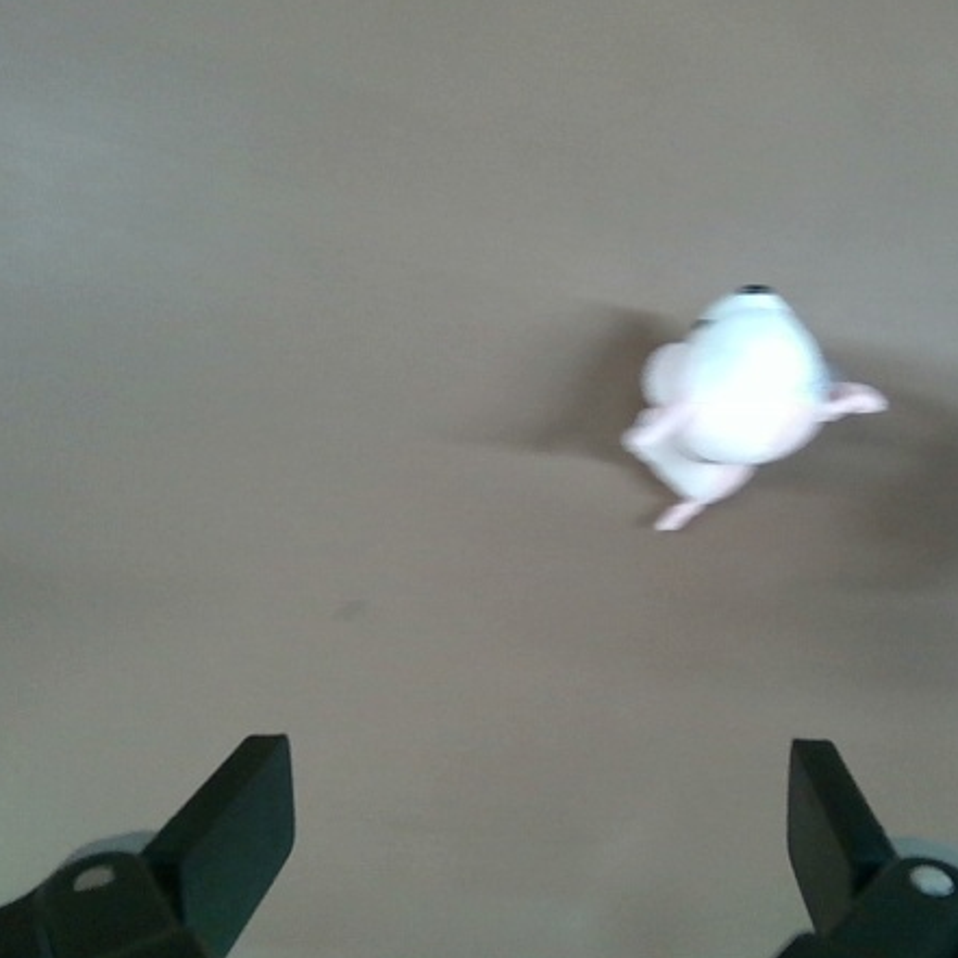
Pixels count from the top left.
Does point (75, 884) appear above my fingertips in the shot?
no
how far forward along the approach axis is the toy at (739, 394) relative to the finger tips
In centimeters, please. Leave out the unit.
35.0
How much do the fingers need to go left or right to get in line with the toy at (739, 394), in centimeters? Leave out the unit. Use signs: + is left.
-9.7
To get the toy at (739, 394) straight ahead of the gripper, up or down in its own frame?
up
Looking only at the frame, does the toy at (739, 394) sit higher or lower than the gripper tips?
higher
